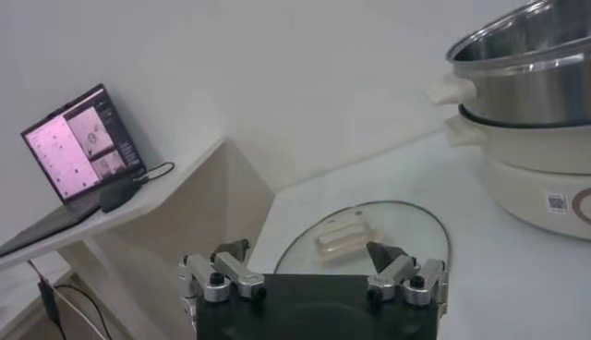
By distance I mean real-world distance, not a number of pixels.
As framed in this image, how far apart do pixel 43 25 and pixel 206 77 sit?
47.5 cm

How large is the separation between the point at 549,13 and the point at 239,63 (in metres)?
0.591

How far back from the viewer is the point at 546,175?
0.320m

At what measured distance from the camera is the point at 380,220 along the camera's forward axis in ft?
1.742

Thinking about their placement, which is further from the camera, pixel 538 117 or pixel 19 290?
pixel 19 290

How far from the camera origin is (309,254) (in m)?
0.539

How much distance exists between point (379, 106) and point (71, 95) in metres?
0.867

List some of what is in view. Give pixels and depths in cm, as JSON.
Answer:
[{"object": "cover", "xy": [406, 226], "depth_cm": 48.7}, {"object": "steamer", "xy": [527, 83], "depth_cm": 28.0}]

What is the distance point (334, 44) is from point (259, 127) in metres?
0.276

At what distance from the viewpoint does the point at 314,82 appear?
2.384ft

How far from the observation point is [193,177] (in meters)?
0.900

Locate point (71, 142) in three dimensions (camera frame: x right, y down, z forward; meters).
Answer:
(-0.663, -0.095, 0.894)

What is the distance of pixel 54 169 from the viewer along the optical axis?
3.082ft

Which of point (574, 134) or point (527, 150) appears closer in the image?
point (574, 134)

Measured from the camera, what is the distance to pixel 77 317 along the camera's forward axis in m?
1.046

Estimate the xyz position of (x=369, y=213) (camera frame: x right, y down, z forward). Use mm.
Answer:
(137, 71, 562)

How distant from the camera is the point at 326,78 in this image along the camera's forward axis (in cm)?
71.7

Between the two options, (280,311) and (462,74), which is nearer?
(280,311)
